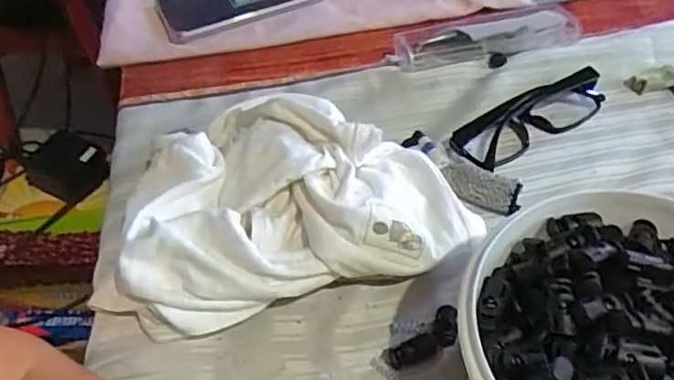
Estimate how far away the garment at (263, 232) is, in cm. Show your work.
Edges: (89, 305), (459, 200)
Physical size ≈ 25.6 cm
Apparent size = √((459 - 89)² + (305 - 200)²) = 385 px
Focal length ≈ 580 px
Distance from the camera = focal length · physical size / apparent size = 580 · 25.6 / 385 = 38.6 cm
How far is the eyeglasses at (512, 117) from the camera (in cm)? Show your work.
Edges: (453, 151), (599, 73)
Physical size ≈ 12.6 cm
Apparent size = √((599 - 453)² + (151 - 73)²) = 166 px
Distance from the camera = focal length · physical size / apparent size = 580 · 12.6 / 166 = 44.0 cm
